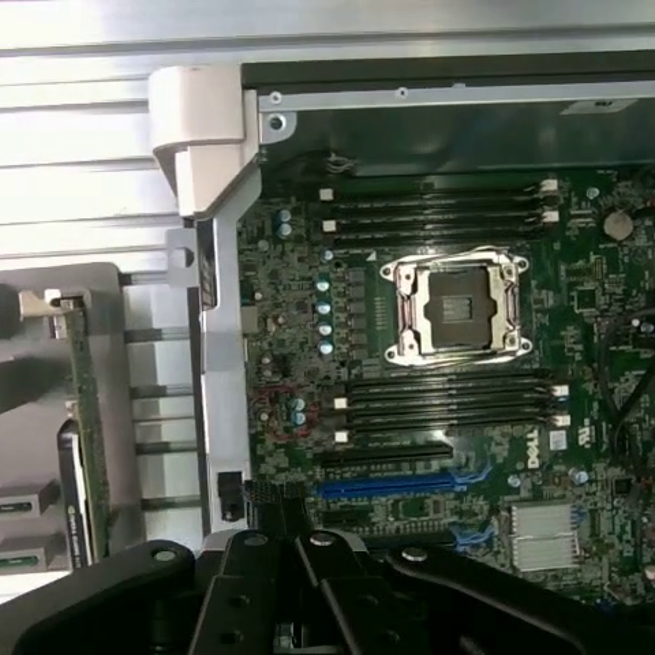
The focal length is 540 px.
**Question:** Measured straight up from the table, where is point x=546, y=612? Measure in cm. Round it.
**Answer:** roughly 29 centimeters

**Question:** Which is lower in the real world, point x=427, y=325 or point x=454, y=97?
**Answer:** point x=427, y=325

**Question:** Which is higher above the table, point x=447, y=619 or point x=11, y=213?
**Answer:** point x=447, y=619

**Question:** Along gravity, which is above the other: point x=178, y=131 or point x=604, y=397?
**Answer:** point x=178, y=131

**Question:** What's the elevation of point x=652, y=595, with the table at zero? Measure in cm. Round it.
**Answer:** roughly 0 centimeters

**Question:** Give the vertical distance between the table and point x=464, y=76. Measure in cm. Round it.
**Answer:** roughly 16 centimeters

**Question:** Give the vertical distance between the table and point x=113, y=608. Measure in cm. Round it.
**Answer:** roughly 28 centimeters

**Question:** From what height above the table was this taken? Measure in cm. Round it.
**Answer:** roughly 37 centimeters

